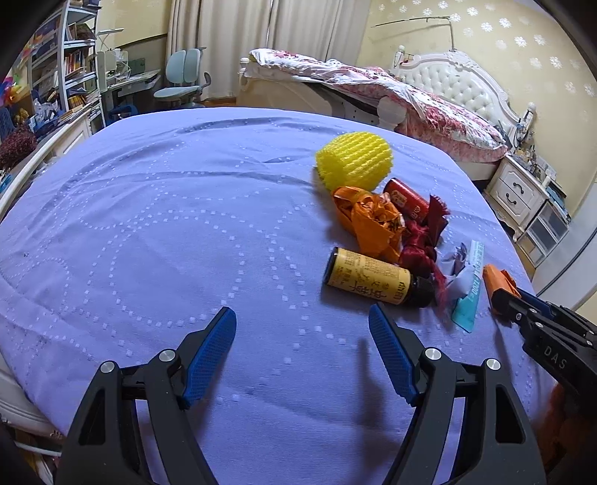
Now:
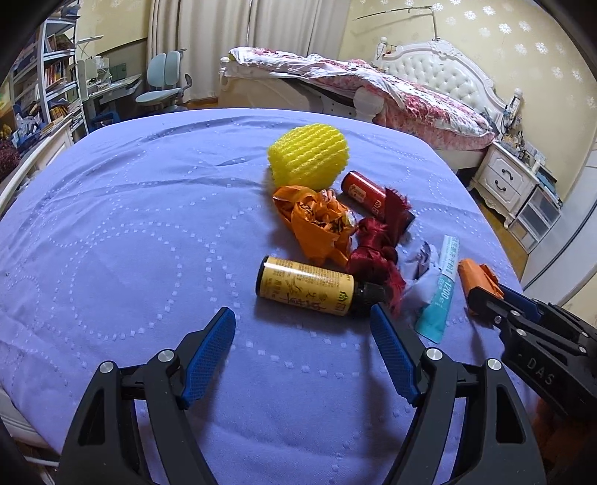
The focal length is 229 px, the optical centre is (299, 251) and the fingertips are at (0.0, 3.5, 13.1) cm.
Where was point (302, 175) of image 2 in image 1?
[357, 178]
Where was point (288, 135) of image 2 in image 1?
[339, 140]
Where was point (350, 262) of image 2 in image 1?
[402, 257]
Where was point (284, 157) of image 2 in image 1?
[341, 160]
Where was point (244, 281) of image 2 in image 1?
[308, 271]
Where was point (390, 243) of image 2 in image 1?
[432, 243]
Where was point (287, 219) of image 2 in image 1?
[346, 216]
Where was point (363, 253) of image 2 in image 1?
[414, 251]
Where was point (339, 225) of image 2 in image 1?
[395, 224]
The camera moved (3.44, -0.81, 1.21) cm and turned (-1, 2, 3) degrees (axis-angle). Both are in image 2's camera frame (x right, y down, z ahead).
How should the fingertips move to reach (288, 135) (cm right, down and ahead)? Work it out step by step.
In image 1: (339, 140)
Lens distortion: too large to triangulate
Estimated depth: about 17.5 cm
Right of the camera: about -1.0 cm
Down from the camera: about -9.7 cm
From the fingertips = (right, down, depth) - fingertips = (-1.0, -9.7, 17.5) - (0.0, 3.5, 13.1) = (-1.0, -13.2, 4.4) cm
Between the fingers? no
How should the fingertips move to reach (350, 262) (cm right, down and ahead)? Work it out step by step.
In image 1: (402, 257)
Lens distortion: too large to triangulate
Estimated depth: about 13.0 cm
Right of the camera = (x - centre x) * depth / focal length = (350 - 299) * 13.0 / 229 = 2.9 cm
Down from the camera = (y - centre y) * depth / focal length = (262 - 251) * 13.0 / 229 = 0.6 cm
From the fingertips = (right, down, depth) - fingertips = (2.9, 0.6, 13.0) - (0.0, 3.5, 13.1) = (2.9, -2.9, -0.1) cm
Between the fingers? no
